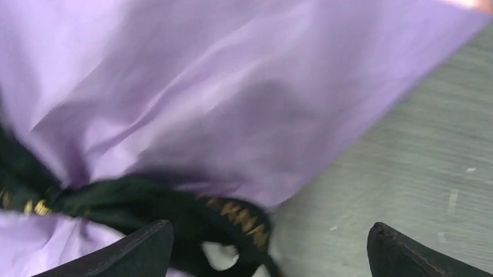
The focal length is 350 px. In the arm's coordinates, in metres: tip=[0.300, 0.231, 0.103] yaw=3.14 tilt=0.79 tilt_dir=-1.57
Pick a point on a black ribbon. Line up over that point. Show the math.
Black ribbon: pixel (8, 180)
Going straight down, the gripper lands at: (268, 216)
Error right in the image ≈ -0.127 m
Error up in the image ≈ 0.021 m
Image right, in the arm's axes = (cos(yaw), sin(yaw)) = (cos(3.14), sin(3.14)) = (-1.000, 0.002)
Image up, in the arm's axes = (-sin(yaw), cos(yaw)) = (-0.002, -1.000)
Move = error right × image right + error up × image up = -0.127 × (-1.000, 0.002) + 0.021 × (-0.002, -1.000) = (0.127, -0.021) m
Target = tip + move = (0.300, 0.231) + (0.127, -0.021) = (0.427, 0.210) m
Distance to move = √(0.127² + (-0.021)²) = 0.129 m
Lined up to begin with (within 0.02 m)? 0.129 ≥ 0.02, so no
